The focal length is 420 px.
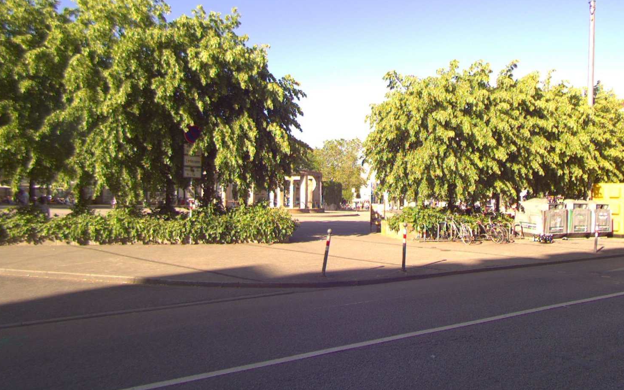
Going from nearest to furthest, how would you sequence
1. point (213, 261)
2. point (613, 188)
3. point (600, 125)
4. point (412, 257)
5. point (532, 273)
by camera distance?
point (532, 273) → point (213, 261) → point (412, 257) → point (613, 188) → point (600, 125)

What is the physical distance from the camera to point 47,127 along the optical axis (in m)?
12.4

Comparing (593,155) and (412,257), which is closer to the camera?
(412,257)

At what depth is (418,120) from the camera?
51.7ft

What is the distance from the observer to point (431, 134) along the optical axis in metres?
15.3

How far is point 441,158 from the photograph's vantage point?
15311mm

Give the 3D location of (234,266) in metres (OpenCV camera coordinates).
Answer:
(-1.67, 1.51, 9.38)

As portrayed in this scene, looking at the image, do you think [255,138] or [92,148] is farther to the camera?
[255,138]

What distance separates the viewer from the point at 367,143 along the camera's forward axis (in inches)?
690

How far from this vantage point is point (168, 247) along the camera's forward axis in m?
12.6

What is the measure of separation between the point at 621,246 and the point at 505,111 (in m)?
6.33

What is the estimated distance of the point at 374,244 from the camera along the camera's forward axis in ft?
44.4

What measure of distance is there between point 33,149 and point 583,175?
20.2m

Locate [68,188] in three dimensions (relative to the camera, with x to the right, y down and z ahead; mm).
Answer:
(-7104, -191, 12973)

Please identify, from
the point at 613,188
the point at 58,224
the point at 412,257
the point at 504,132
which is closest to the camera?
the point at 412,257

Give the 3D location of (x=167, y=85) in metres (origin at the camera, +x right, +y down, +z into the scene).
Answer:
(-4.08, -2.98, 12.35)

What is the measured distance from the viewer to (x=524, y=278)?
823 centimetres

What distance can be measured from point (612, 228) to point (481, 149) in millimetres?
8545

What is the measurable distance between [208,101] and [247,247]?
464cm

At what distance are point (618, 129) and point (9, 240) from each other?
2518 centimetres

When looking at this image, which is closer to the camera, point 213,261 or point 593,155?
point 213,261

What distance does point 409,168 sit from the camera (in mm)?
16291

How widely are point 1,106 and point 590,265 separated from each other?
16.0 meters
